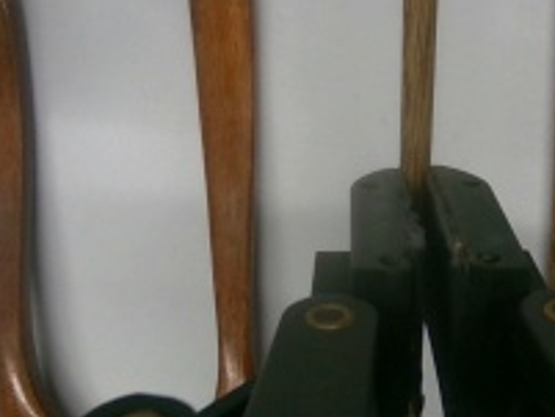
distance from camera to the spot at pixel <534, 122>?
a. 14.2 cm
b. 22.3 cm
a.
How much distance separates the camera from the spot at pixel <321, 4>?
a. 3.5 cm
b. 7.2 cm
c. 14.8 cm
c.
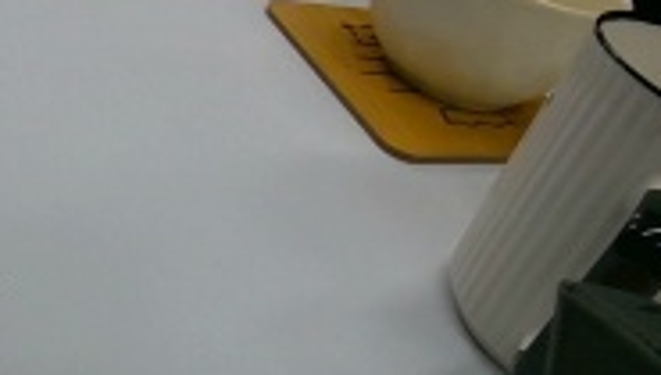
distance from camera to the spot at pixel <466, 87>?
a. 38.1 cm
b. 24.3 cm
a.
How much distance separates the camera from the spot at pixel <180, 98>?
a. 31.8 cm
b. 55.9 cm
a.
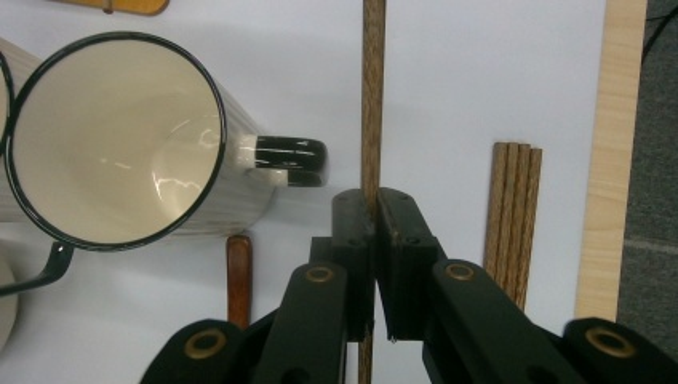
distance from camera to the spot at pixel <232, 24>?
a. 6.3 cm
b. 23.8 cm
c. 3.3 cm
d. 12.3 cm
b.
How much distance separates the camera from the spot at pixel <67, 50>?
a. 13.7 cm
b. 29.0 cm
a.
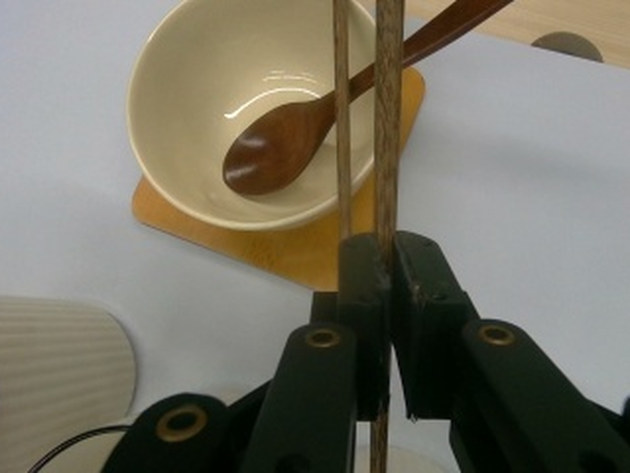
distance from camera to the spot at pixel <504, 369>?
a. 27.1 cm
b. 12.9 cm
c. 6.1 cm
c.
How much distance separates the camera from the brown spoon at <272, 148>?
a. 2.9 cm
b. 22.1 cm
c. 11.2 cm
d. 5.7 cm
b.
